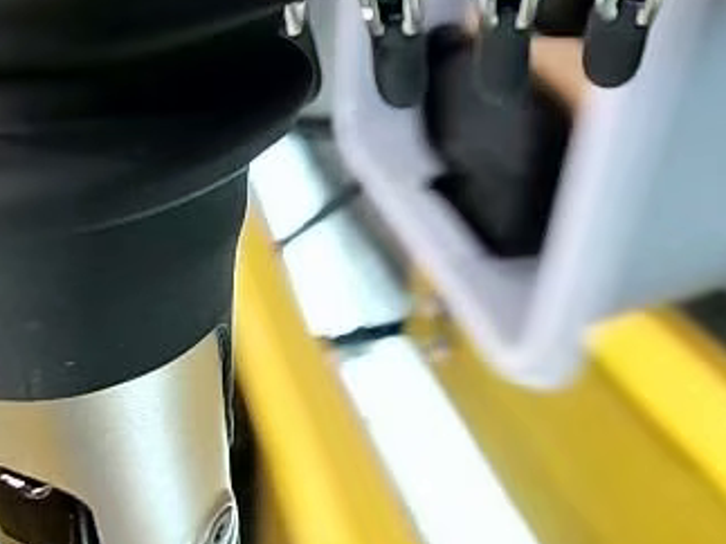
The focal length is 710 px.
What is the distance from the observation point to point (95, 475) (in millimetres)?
77

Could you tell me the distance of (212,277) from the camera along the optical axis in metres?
0.072

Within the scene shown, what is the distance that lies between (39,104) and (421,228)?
0.492 m

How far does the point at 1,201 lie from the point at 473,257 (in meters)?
0.461

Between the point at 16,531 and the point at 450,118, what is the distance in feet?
1.742

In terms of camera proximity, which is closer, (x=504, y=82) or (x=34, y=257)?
(x=34, y=257)

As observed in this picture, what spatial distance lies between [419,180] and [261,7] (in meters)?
0.534

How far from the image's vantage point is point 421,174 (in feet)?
1.949

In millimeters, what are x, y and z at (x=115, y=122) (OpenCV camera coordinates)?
(-19, -12, 57)

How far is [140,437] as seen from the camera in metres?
0.077

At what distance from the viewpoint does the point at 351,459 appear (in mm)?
521

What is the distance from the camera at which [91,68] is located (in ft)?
0.183

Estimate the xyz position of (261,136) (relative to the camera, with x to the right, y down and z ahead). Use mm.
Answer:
(-9, -12, 66)

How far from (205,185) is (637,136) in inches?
11.48

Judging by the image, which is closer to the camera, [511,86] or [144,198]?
[144,198]

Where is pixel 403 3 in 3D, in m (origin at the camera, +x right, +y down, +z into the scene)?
(0.009, -0.059, 0.153)

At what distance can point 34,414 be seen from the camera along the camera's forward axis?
0.072 meters

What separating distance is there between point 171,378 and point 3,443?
1.6 cm

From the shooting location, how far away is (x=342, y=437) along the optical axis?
53.8cm

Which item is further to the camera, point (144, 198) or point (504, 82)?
point (504, 82)

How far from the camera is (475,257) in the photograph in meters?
0.504
